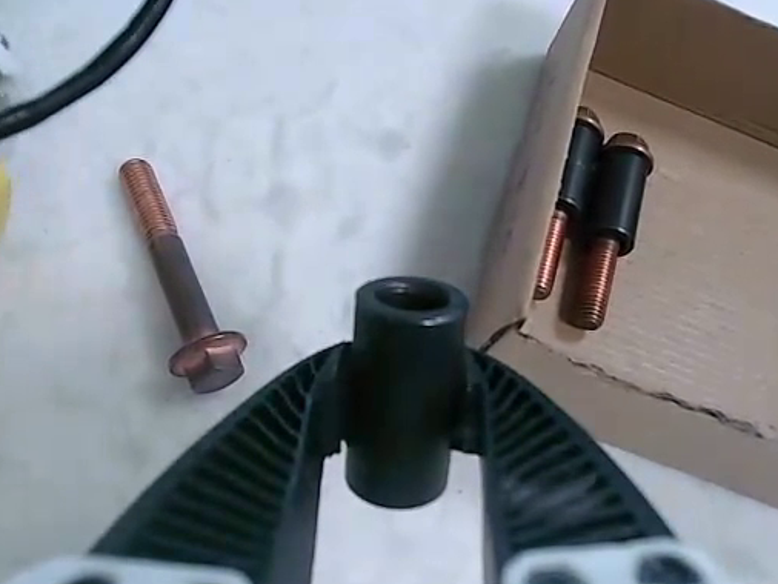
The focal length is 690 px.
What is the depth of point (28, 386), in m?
0.18
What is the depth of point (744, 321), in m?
0.25
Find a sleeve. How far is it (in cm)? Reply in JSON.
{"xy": [409, 424], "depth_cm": 11.9}
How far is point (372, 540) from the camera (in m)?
0.19
